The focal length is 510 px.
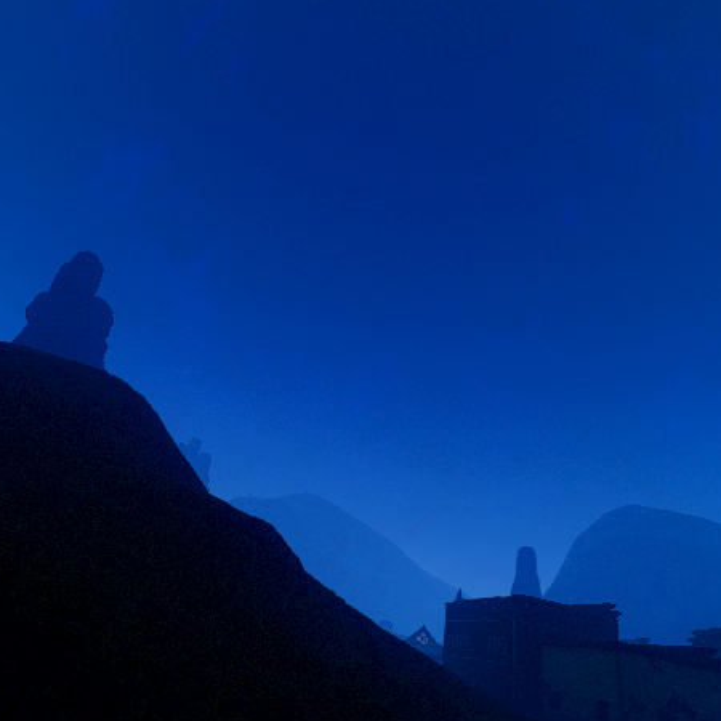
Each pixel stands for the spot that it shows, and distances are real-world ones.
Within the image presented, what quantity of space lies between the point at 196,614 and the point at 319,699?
19.1 ft

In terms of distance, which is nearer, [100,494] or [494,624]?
[100,494]

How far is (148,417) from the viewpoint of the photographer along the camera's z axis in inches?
1750

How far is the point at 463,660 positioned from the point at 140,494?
4715 centimetres

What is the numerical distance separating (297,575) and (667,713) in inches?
1252

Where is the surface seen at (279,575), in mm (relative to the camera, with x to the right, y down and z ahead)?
(-5151, 13704, 31115)

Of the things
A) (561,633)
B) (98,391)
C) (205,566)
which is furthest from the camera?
(561,633)

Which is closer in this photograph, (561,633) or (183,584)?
(183,584)

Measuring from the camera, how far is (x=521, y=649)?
49540mm

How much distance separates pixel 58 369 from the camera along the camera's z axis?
43270mm

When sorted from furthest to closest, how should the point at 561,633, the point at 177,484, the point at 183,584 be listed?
the point at 561,633, the point at 177,484, the point at 183,584

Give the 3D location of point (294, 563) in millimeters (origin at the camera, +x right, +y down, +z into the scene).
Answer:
(-4679, 14228, 34457)

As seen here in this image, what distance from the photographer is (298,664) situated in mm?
20165

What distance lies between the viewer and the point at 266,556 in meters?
30.6

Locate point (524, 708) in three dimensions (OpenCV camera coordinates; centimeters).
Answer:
(1559, 3331, 4702)

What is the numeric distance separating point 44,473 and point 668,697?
48.0m

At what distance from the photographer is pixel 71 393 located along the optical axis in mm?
37065

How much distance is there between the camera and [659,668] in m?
40.7

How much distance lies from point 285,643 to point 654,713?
3567 centimetres

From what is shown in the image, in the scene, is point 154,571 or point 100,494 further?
point 100,494

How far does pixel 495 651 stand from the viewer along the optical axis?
170ft

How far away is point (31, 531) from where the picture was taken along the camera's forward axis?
742 inches

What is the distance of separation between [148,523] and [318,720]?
1269 cm
